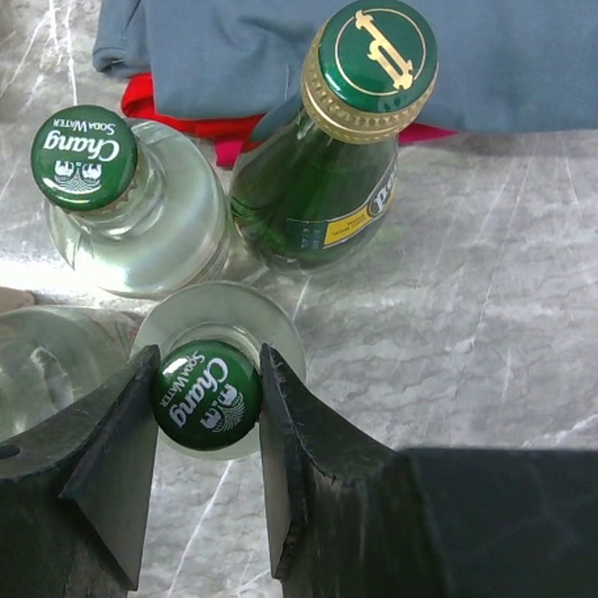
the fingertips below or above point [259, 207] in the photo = Below
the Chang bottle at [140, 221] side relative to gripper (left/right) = Left
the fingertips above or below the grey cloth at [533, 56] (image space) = Below
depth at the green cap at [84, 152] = 0.12 meters
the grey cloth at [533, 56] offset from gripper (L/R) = 0.15 meters right
